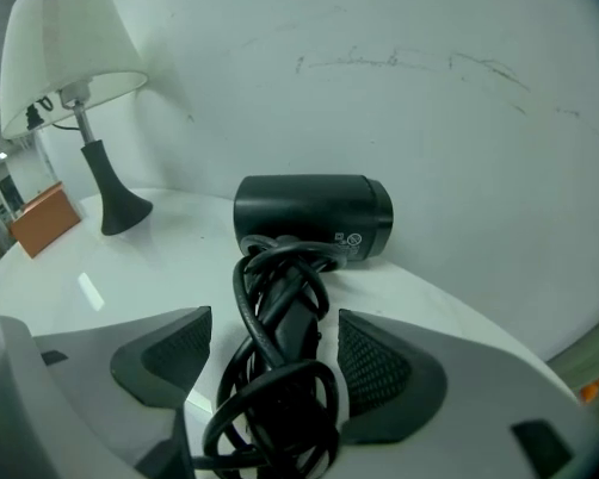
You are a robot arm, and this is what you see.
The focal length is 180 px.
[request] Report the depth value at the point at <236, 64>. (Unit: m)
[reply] 0.127
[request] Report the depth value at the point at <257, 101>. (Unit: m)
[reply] 0.151
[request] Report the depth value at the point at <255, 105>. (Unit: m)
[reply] 0.154
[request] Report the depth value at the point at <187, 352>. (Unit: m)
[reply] 0.075
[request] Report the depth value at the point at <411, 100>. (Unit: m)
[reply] 0.115
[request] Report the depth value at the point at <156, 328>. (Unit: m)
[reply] 0.063
